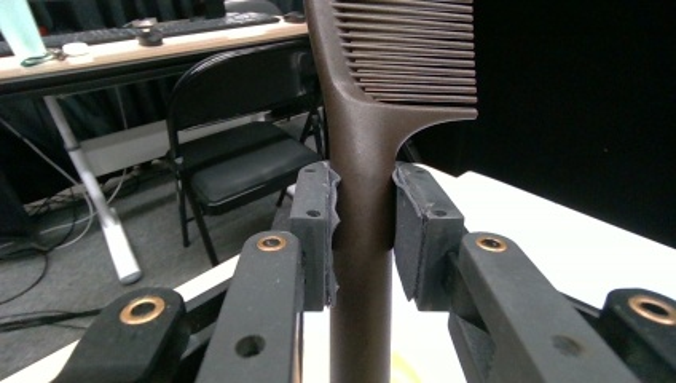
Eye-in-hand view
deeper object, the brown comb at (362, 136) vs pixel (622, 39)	Pixel (622, 39).
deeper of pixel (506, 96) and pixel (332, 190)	Pixel (506, 96).
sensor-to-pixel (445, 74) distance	10.4 cm.
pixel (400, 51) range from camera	10.1 cm.
